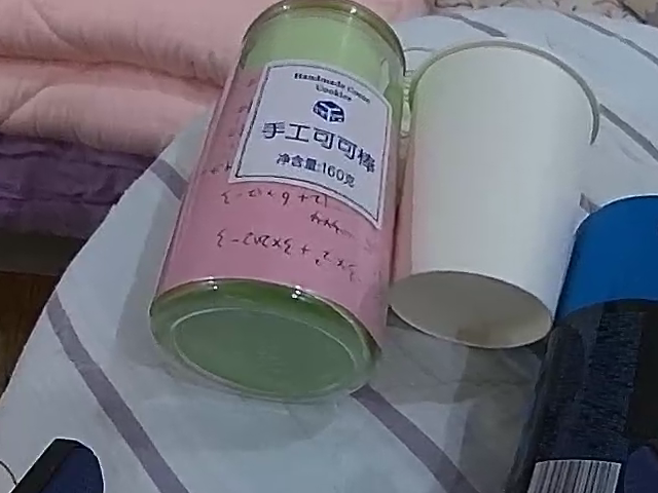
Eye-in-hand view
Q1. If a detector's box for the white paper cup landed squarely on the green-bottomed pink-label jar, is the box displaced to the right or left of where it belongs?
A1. left

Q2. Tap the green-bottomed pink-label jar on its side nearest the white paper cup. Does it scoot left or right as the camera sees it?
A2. left

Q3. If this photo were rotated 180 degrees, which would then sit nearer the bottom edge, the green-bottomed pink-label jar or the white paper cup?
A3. the white paper cup

